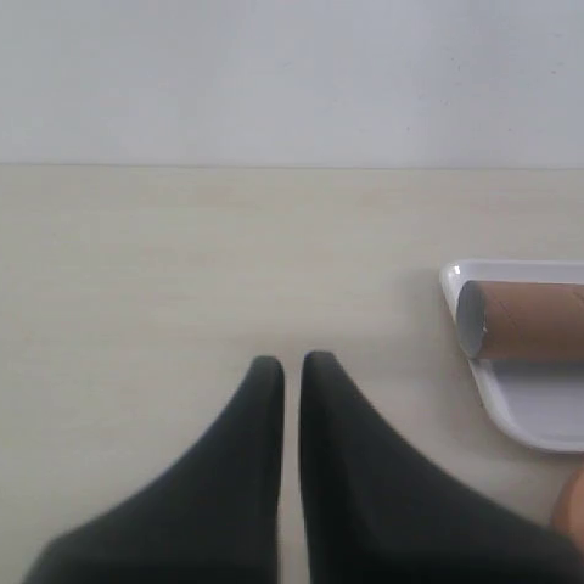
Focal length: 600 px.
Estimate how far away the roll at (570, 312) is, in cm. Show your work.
Actual size ≈ 5.0 cm
Endpoints: (569, 360), (571, 284)
Size in the image = √((571 - 569)² + (360 - 284)²) = 76 px
Depth = focal length · actual size / size in the image = 600 · 5.0 / 76 = 39.5 cm
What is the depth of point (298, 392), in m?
0.382
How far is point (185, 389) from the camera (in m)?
0.382
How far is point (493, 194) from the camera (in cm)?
63.0
